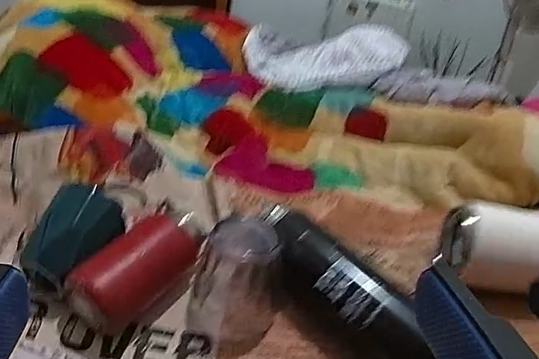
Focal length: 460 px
1. If you covered the left half of this photo with your hand, would most of the red cup at (135, 270) still be visible?
No
2. Which way should the camera pan to push the red cup at (135, 270) out of the frame as quickly as possible: right or left?
Right
